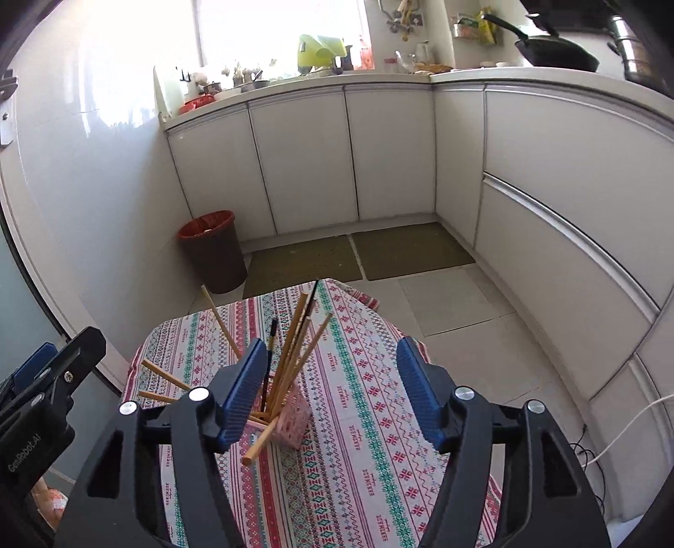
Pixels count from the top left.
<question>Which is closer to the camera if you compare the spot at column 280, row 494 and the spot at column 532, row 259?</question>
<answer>The spot at column 280, row 494 is the nearer one.</answer>
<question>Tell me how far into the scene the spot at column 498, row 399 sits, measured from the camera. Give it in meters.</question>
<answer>Approximately 0.525 m.</answer>
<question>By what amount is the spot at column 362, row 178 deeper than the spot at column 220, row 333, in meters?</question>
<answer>Roughly 0.596 m farther from the camera.</answer>
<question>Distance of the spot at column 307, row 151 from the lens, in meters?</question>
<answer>Its depth is about 0.995 m.</answer>
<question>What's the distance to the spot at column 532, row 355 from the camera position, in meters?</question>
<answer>The camera is 0.593 m from the spot at column 532, row 355.</answer>
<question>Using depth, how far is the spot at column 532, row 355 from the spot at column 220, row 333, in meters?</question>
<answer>I'd say 0.857 m.</answer>
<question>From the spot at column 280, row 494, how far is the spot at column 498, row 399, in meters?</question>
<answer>It's about 0.574 m.</answer>
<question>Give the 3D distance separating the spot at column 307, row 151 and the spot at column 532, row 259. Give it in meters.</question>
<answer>The distance is about 0.925 m.</answer>
